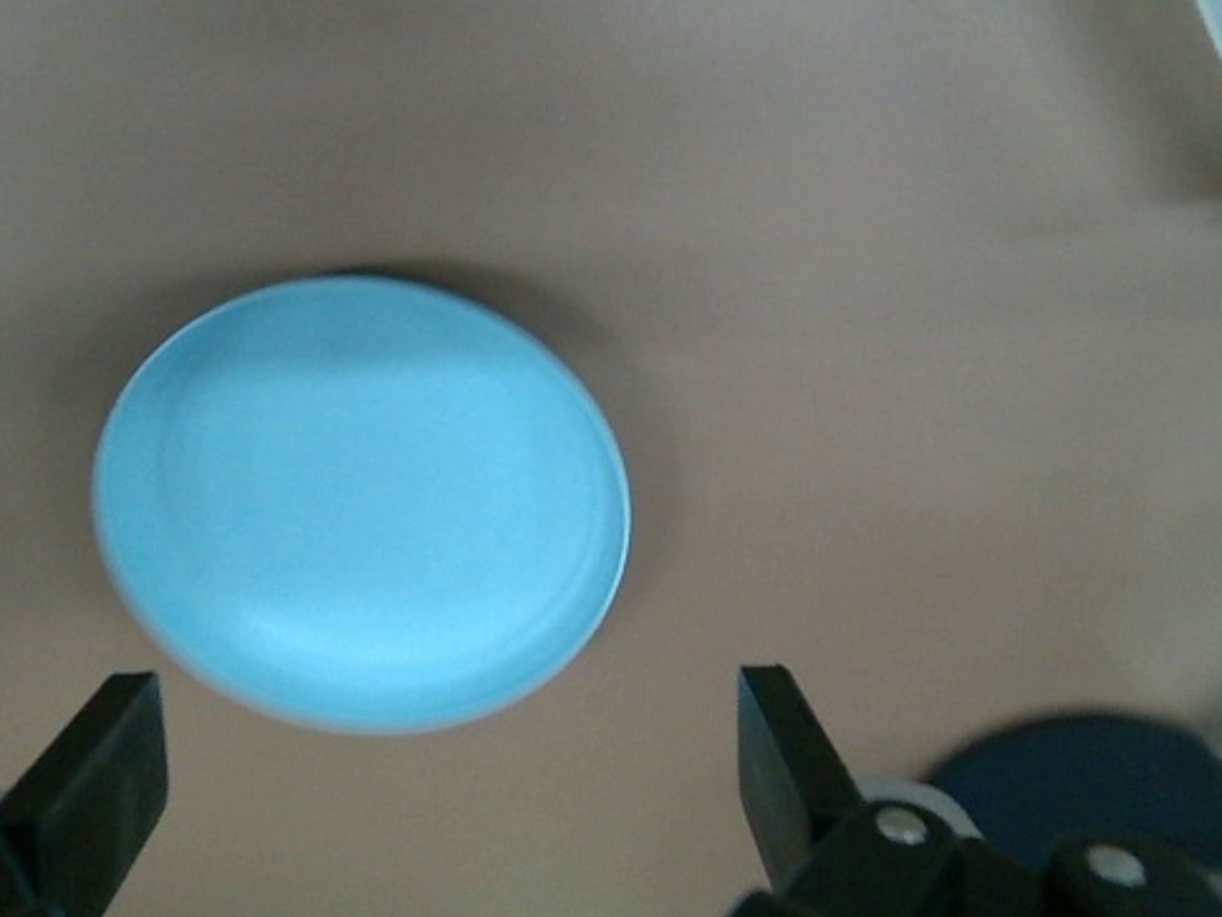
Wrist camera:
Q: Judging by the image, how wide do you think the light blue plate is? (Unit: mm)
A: 207 millimetres.
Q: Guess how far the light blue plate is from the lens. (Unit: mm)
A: 390 millimetres.
